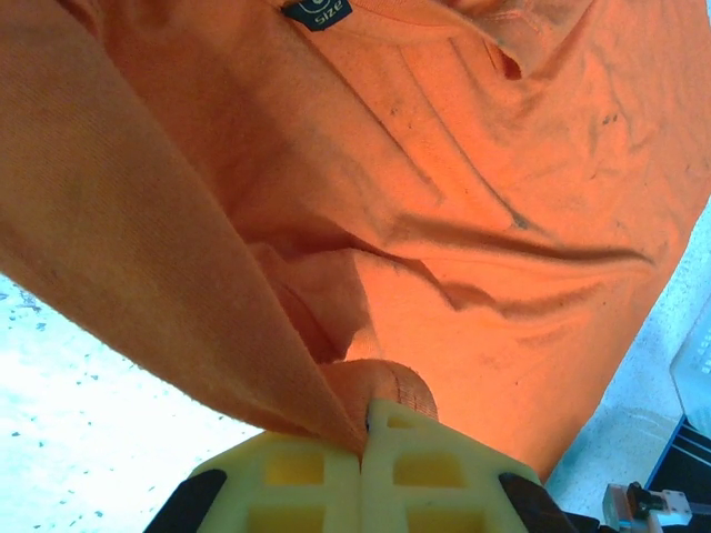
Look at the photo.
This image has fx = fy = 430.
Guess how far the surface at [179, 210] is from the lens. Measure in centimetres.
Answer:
approx. 8.8 centimeters
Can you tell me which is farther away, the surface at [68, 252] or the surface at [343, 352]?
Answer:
the surface at [343, 352]
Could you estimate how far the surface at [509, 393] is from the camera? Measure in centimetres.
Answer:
approx. 32.1 centimeters
